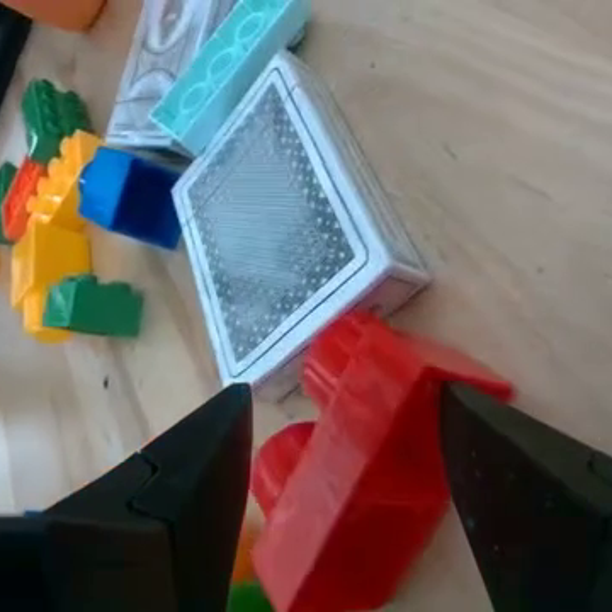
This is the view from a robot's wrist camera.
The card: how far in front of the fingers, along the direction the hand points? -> 5.7 centimetres.
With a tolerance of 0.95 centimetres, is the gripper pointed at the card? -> Nope.
